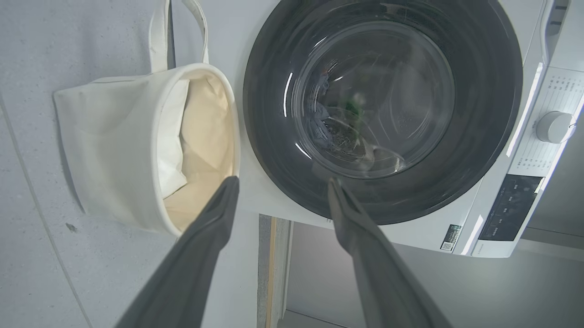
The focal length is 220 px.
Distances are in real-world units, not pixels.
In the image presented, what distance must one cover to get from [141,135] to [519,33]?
0.579 metres

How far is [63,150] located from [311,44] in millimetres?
458

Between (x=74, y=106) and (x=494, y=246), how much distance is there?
2.666 ft

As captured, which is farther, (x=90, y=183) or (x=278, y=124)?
(x=278, y=124)

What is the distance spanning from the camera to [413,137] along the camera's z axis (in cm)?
43.6

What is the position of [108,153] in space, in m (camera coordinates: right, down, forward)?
(-0.252, -0.007, 0.303)

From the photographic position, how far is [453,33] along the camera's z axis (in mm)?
354

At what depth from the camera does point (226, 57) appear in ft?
1.572

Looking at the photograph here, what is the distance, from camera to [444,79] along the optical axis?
39.7 cm

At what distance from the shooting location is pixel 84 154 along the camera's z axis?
322 mm

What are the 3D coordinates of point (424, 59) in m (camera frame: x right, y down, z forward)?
(0.242, -0.180, 0.399)

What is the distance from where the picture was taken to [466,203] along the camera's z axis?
45.6cm

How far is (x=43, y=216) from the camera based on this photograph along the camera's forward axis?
0.362m

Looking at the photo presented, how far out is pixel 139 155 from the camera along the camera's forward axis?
0.882ft

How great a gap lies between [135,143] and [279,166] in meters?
0.275

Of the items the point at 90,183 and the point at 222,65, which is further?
the point at 222,65

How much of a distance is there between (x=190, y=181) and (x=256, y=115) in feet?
0.688

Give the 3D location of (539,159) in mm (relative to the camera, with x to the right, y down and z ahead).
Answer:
(469, 1, 398)

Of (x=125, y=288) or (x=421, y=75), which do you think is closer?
(x=421, y=75)

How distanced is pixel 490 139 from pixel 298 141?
1.116ft

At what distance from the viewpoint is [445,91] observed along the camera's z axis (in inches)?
15.80
